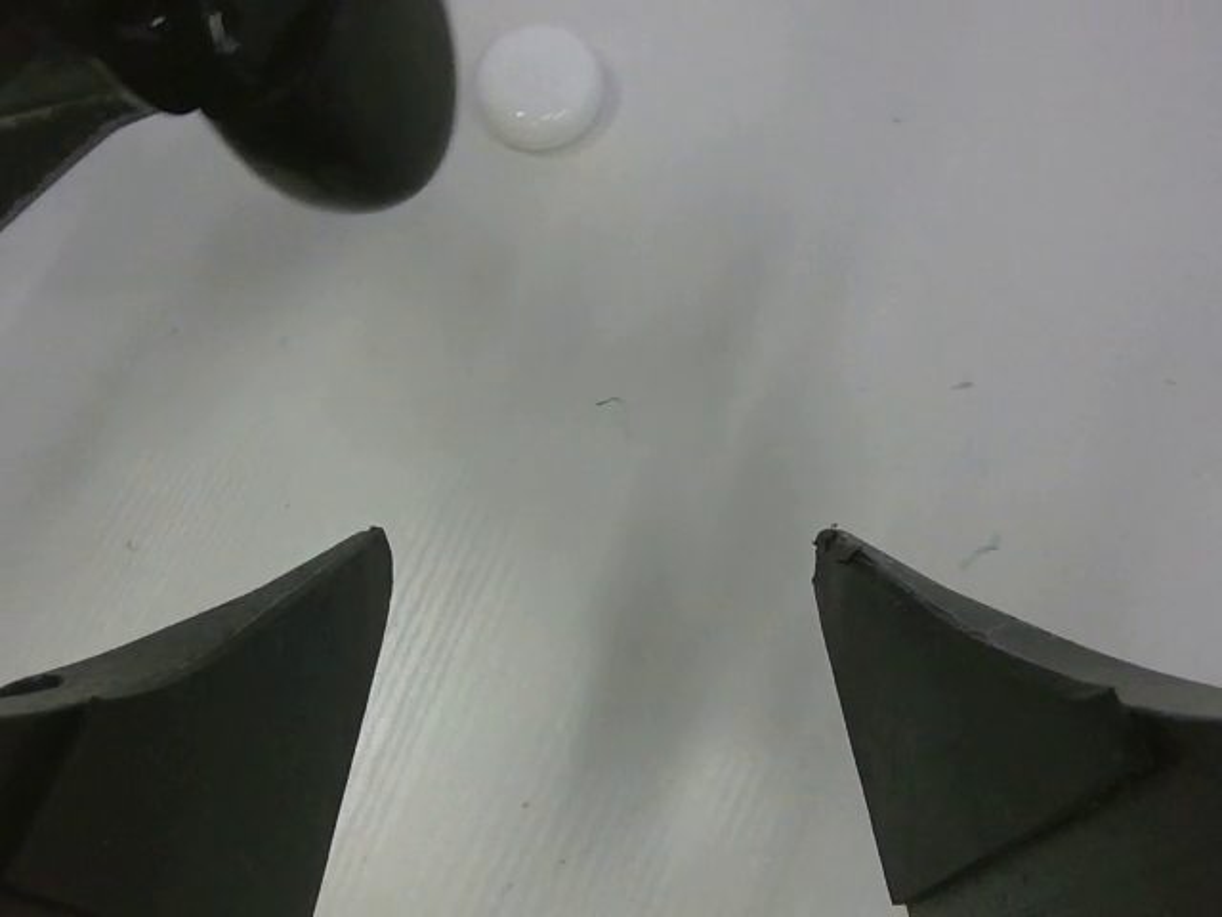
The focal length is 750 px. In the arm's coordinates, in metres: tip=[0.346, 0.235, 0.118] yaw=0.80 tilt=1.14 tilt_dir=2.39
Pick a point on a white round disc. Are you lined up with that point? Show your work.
White round disc: at (541, 85)
Spot straight below the gripper: (618, 588)
Gap right in the image ≈ -0.027 m
Gap up in the image ≈ 0.181 m
Image right, in the arm's axes = (cos(yaw), sin(yaw)) = (cos(0.80), sin(0.80)) = (0.697, 0.717)
Image up, in the arm's axes = (-sin(yaw), cos(yaw)) = (-0.717, 0.697)
Move = gap right × image right + gap up × image up = -0.027 × (0.697, 0.717) + 0.181 × (-0.717, 0.697) = (-0.149, 0.107) m
Goal = tip + move = (0.346, 0.235) + (-0.149, 0.107) = (0.197, 0.342) m
Length of the move = √((-0.149)² + 0.107²) = 0.183 m
Lined up (within 0.02 m)? 0.183 ≥ 0.02, so no
